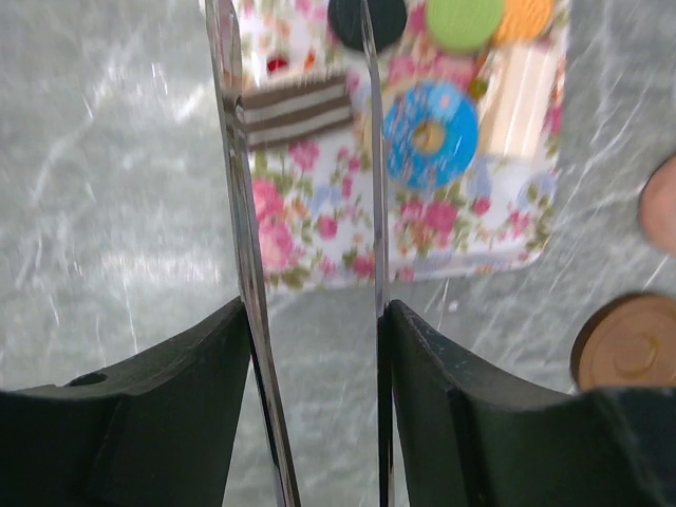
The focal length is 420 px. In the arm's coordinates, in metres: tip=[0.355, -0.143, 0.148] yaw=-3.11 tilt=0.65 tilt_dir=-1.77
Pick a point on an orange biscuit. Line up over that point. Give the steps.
Orange biscuit: at (524, 21)
Where the gripper would land: (294, 234)
Offset right in the image: about 0.140 m
Offset up in the image: about 0.133 m
Image right, in the arm's axes = (cos(yaw), sin(yaw)) = (cos(-3.11), sin(-3.11)) = (-1.000, -0.032)
Image up, in the arm's axes = (-sin(yaw), cos(yaw)) = (0.032, -1.000)
Move = offset right * image right + offset up * image up = 0.140 * (-1.000, -0.032) + 0.133 * (0.032, -1.000) = (-0.136, -0.137) m
New position = tip + move = (0.355, -0.143) + (-0.136, -0.137) = (0.219, -0.280) m
Length of the move = sqrt((-0.136)^2 + (-0.137)^2) = 0.193 m
Already lined up (within 0.02 m)? 0.193 >= 0.02, so no
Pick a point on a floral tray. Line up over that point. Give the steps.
Floral tray: at (484, 224)
Where the gripper would land: (294, 234)
Offset right in the image: about 0.134 m
Offset up in the image: about 0.005 m
Image right, in the arm's axes = (cos(yaw), sin(yaw)) = (cos(-3.11), sin(-3.11)) = (-1.000, -0.032)
Image up, in the arm's axes = (-sin(yaw), cos(yaw)) = (0.032, -1.000)
Move = offset right * image right + offset up * image up = 0.134 * (-1.000, -0.032) + 0.005 * (0.032, -1.000) = (-0.134, -0.009) m
New position = tip + move = (0.355, -0.143) + (-0.134, -0.009) = (0.221, -0.152) m
Length of the move = sqrt((-0.134)^2 + (-0.009)^2) = 0.134 m
Already lined up (within 0.02 m)? 0.134 >= 0.02, so no
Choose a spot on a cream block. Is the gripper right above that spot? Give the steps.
Cream block: at (512, 118)
Where the gripper would land: (294, 234)
Offset right in the image: about 0.130 m
Offset up in the image: about 0.074 m
Image right, in the arm's axes = (cos(yaw), sin(yaw)) = (cos(-3.11), sin(-3.11)) = (-1.000, -0.032)
Image up, in the arm's axes = (-sin(yaw), cos(yaw)) = (0.032, -1.000)
Move = offset right * image right + offset up * image up = 0.130 * (-1.000, -0.032) + 0.074 * (0.032, -1.000) = (-0.128, -0.078) m
New position = tip + move = (0.355, -0.143) + (-0.128, -0.078) = (0.227, -0.221) m
Length of the move = sqrt((-0.128)^2 + (-0.078)^2) = 0.150 m
Lined up (within 0.02 m)? 0.150 >= 0.02, so no
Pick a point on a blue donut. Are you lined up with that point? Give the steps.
Blue donut: at (437, 102)
Where the gripper would land: (294, 234)
Offset right in the image: about 0.079 m
Offset up in the image: about 0.082 m
Image right, in the arm's axes = (cos(yaw), sin(yaw)) = (cos(-3.11), sin(-3.11)) = (-1.000, -0.032)
Image up, in the arm's axes = (-sin(yaw), cos(yaw)) = (0.032, -1.000)
Move = offset right * image right + offset up * image up = 0.079 * (-1.000, -0.032) + 0.082 * (0.032, -1.000) = (-0.076, -0.085) m
New position = tip + move = (0.355, -0.143) + (-0.076, -0.085) = (0.279, -0.228) m
Length of the move = sqrt((-0.076)^2 + (-0.085)^2) = 0.114 m
Lined up (within 0.02 m)? 0.114 >= 0.02, so no
